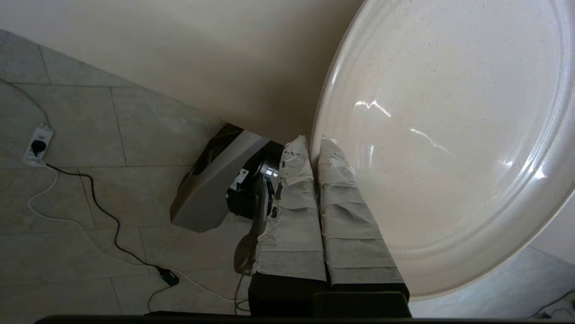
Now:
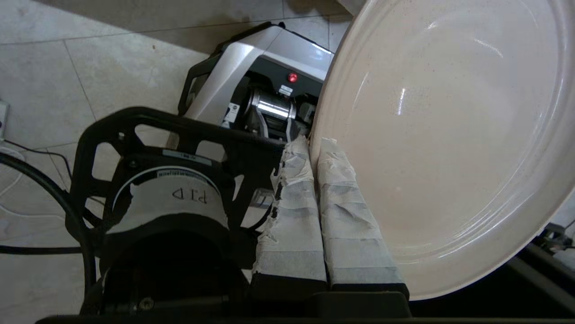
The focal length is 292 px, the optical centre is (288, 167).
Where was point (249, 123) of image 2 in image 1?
[254, 185]
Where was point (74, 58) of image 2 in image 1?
[116, 102]
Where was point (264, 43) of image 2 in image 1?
hidden
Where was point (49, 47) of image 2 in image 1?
[97, 91]
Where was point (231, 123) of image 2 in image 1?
[238, 184]
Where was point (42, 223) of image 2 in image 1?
[61, 225]
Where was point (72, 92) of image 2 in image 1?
[108, 128]
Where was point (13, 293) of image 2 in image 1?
[25, 276]
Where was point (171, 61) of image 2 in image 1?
[199, 116]
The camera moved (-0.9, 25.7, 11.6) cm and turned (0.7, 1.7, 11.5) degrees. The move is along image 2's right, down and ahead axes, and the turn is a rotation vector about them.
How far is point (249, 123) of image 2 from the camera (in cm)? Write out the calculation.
Match in image 1: (254, 185)
Lens distortion: small
With the camera's turn undone = (254, 185) rotated by (-0.7, -1.7, -11.5) degrees = (250, 196)
Disparity in y = 196 - 123 = 73 px
Pixels from centre = 196 - 167 = 29 px
Depth = (focal length * move down - pixels from centre * move ahead) / disparity = (292 * 25.7 - 29 * 11.6) / 73 = (7504.4 - 336.4) / 73 = 7168 / 73 = 98.2 cm
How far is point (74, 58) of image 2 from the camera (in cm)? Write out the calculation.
Match in image 1: (116, 102)
Lens distortion: small
With the camera's turn undone = (116, 102) rotated by (-0.7, -1.7, -11.5) degrees = (95, 142)
Disparity in y = 142 - 58 = 84 px
Pixels from centre = 142 - 167 = -25 px
Depth = (focal length * move down - pixels from centre * move ahead) / disparity = (292 * 25.7 - (-25) * 11.6) / 84 = (7504.4 - (-290)) / 84 = 7794.4 / 84 = 92.8 cm
